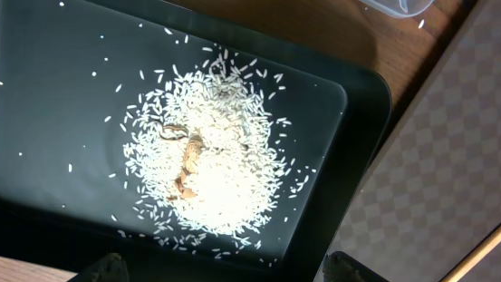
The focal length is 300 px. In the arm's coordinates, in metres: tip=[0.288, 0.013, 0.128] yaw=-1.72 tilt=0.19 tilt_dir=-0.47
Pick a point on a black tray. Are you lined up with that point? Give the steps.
Black tray: at (6, 220)
Going straight down, the gripper lands at: (211, 161)
Offset right in the picture ≈ -0.160 m
Offset up in the picture ≈ -0.049 m
Picture right, in the arm's axes = (cos(yaw), sin(yaw)) = (cos(-1.72), sin(-1.72)) = (-0.149, -0.989)
Picture up, in the arm's axes = (-sin(yaw), cos(yaw)) = (0.989, -0.149)
Move = offset right · picture right + offset up · picture up = -0.160 · (-0.149, -0.989) + (-0.049) · (0.989, -0.149) = (-0.025, 0.166) m
Goal = tip + move = (0.288, 0.013) + (-0.025, 0.166) = (0.263, 0.179) m
Distance to move = √((-0.025)² + 0.166²) = 0.168 m
Lined up (within 0.02 m)? 0.168 ≥ 0.02, so no
